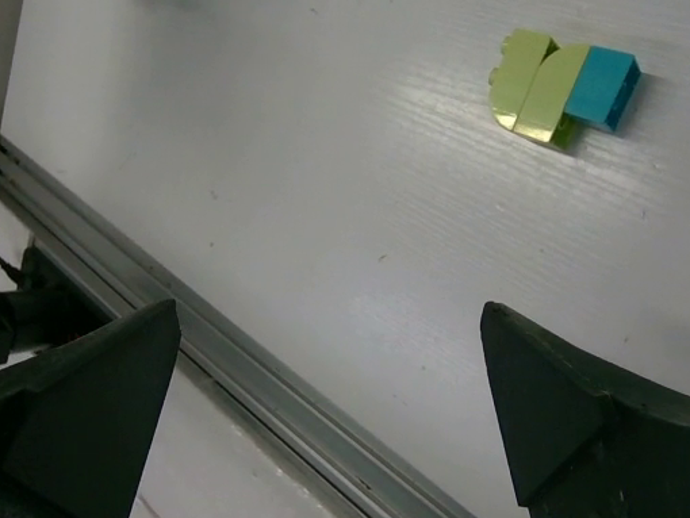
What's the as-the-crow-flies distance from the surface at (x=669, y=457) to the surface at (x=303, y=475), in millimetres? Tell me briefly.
distance from the surface at (x=669, y=457) to the surface at (x=303, y=475) is roughly 363 millimetres
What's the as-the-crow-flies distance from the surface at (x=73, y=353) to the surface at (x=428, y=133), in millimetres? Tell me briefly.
distance from the surface at (x=73, y=353) to the surface at (x=428, y=133) is roughly 256 millimetres
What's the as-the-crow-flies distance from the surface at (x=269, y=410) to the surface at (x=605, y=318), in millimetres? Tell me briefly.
distance from the surface at (x=269, y=410) to the surface at (x=605, y=318) is roughly 261 millimetres
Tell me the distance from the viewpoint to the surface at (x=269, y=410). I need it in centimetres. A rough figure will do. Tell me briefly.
The surface at (x=269, y=410) lies at roughly 42 centimetres from the camera.
